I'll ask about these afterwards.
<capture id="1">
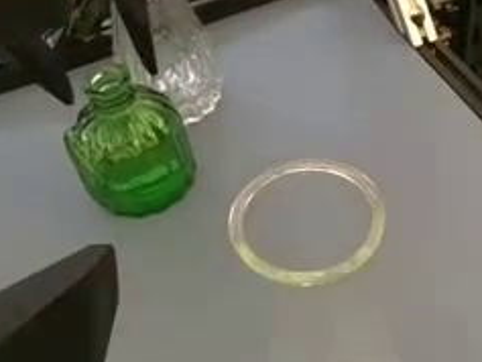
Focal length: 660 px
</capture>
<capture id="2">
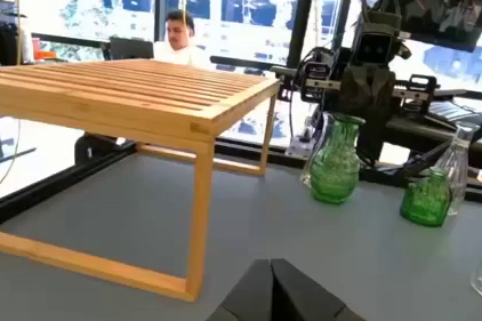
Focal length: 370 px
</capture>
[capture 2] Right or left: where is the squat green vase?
right
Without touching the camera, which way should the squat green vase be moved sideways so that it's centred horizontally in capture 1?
right
